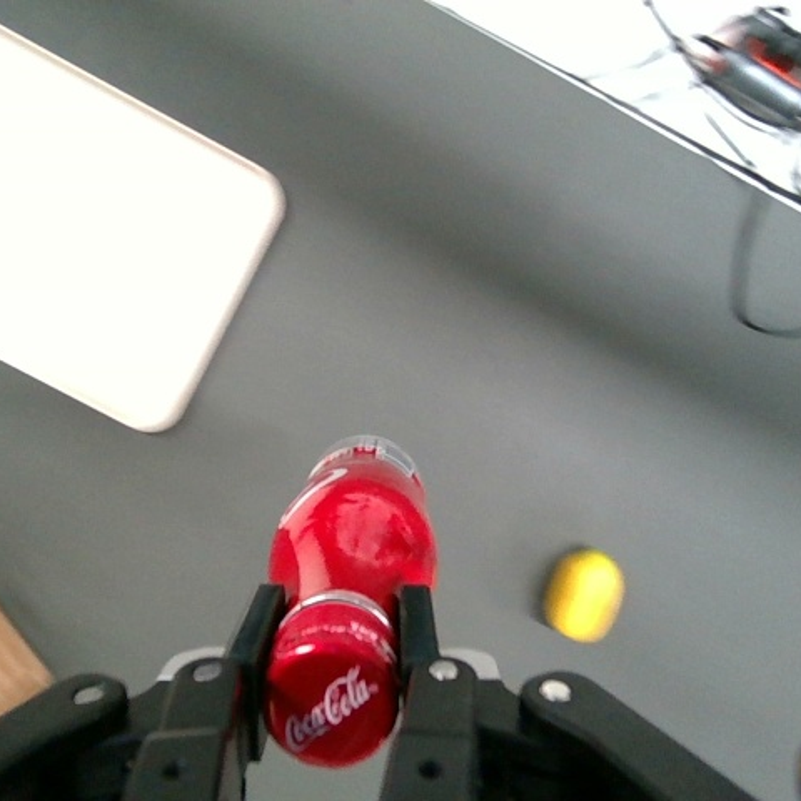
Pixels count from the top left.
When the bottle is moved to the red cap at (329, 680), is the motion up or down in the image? down
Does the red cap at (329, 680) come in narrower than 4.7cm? yes
